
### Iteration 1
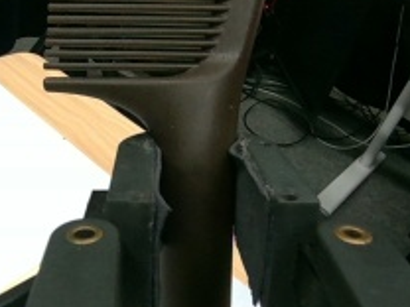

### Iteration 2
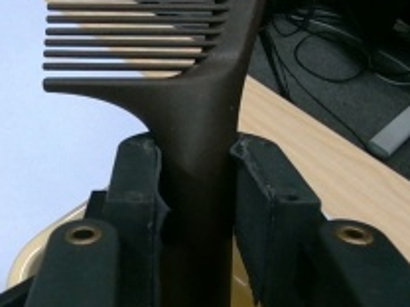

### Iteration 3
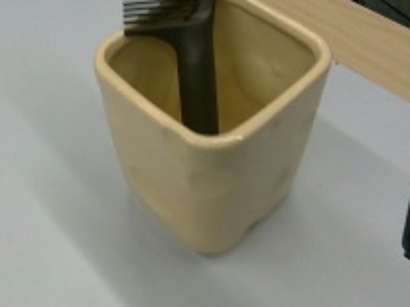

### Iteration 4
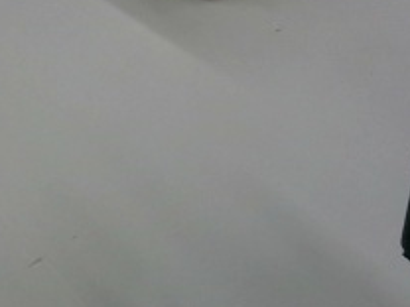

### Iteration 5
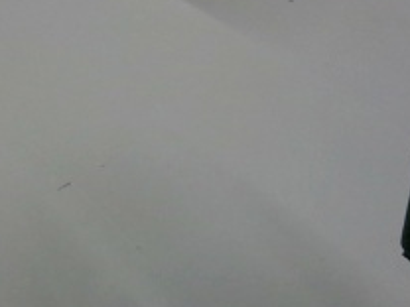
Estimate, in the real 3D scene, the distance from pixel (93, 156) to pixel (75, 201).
25 millimeters
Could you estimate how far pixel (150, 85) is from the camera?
225 millimeters
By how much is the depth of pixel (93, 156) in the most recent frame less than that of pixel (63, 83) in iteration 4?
54 millimeters
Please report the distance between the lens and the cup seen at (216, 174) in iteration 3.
169 millimeters
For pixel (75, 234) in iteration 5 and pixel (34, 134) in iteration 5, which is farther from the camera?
Pixel (34, 134) in iteration 5
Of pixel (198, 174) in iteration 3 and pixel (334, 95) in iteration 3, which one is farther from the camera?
Pixel (334, 95) in iteration 3
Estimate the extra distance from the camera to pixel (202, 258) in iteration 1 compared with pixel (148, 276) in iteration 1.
21 millimeters
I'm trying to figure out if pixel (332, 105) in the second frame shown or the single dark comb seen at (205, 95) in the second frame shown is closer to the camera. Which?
The single dark comb seen at (205, 95) in the second frame shown
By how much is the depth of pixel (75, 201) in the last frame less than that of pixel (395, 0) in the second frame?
1231 millimeters
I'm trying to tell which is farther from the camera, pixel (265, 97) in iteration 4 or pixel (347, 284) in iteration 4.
Pixel (265, 97) in iteration 4
